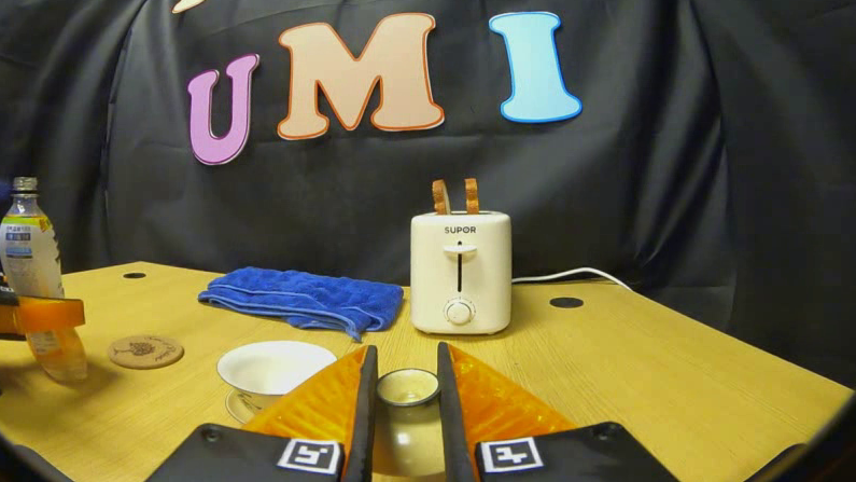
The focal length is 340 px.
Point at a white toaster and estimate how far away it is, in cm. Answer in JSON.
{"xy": [460, 241], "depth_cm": 40.3}
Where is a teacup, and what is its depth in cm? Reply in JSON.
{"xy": [264, 367], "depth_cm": 22.2}
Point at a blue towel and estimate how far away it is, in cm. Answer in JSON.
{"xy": [350, 305], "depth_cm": 48.0}
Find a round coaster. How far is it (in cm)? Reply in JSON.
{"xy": [144, 350], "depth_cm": 26.7}
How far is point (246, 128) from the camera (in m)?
0.76
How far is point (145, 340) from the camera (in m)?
0.29
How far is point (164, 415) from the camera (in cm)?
16.7
